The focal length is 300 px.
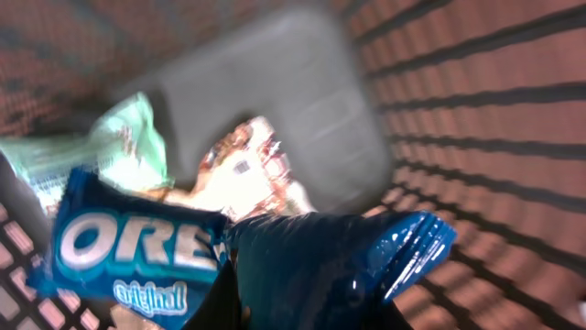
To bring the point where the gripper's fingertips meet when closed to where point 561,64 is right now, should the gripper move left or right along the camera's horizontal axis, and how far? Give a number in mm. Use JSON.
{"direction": "right", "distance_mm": 129}

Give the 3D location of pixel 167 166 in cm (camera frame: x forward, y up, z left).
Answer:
(30.3, 0.0, 13.0)

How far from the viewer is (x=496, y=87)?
177 mm

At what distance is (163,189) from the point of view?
0.986ft

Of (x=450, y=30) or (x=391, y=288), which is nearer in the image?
(x=391, y=288)

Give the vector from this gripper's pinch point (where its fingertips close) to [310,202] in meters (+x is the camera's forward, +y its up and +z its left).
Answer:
(0.243, -0.007, -0.019)

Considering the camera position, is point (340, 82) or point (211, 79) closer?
point (211, 79)

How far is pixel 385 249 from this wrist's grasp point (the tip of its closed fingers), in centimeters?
4.3

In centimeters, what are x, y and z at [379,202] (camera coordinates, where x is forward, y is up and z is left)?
(32.9, -4.0, -9.4)

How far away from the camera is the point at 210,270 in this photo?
0.128m

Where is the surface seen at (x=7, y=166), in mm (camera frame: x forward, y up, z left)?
(261, 0, 254)

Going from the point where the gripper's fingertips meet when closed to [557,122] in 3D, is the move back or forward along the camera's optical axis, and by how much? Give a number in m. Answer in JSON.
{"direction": "forward", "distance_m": 0.060}

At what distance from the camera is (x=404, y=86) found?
0.835 ft

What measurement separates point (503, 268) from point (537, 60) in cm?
12.9

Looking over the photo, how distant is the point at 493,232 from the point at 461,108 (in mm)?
91

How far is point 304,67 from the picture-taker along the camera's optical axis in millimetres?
313

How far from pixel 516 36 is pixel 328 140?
199 mm

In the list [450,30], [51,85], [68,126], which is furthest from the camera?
[68,126]

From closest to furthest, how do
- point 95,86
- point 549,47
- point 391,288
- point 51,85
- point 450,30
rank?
point 391,288
point 549,47
point 450,30
point 51,85
point 95,86

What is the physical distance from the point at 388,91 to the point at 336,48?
77 millimetres

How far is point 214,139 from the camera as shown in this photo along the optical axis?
0.309 metres

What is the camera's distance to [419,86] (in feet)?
0.779

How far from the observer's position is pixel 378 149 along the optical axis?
1.112ft

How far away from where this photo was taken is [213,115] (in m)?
0.305

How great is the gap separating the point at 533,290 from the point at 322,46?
265 mm

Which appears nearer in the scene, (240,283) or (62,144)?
(240,283)

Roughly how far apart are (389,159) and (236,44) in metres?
0.204
